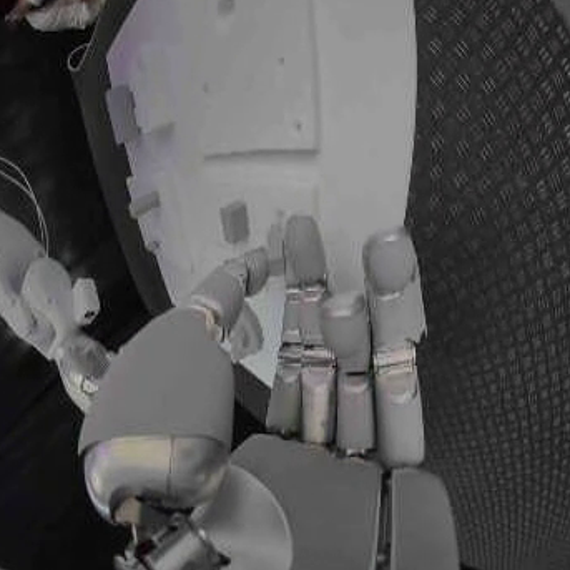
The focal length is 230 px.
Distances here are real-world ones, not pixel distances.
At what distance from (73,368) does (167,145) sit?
0.259 metres

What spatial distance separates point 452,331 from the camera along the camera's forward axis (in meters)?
0.115

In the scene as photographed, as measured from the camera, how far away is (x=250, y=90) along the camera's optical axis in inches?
4.68

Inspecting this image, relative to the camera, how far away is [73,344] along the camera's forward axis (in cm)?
22.2

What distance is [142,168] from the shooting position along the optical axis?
0.259 meters

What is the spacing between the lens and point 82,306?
0.231m

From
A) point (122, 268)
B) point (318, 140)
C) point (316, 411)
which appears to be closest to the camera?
point (316, 411)

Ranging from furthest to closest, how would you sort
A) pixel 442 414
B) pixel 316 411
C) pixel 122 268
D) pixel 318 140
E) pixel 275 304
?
pixel 122 268
pixel 275 304
pixel 442 414
pixel 318 140
pixel 316 411

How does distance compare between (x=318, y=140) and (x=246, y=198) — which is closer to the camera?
(x=318, y=140)

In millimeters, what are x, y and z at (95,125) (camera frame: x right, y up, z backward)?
(-398, 292, -332)

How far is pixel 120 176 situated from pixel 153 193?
0.675ft

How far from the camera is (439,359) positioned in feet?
0.414

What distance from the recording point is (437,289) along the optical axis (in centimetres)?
11.4

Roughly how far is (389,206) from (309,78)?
6.7 cm

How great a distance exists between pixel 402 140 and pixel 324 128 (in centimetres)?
4.2

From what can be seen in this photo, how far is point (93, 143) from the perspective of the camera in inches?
14.92

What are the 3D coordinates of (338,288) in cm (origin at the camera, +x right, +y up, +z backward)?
(3.7, -0.2, -15.3)

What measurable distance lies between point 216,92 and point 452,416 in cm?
25.3

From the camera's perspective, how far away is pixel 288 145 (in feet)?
0.398

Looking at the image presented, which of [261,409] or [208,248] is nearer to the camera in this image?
[208,248]

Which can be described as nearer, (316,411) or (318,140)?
(316,411)

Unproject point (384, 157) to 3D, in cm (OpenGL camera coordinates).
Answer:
(5.1, 5.2, -10.3)

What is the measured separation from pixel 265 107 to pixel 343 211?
0.068 metres
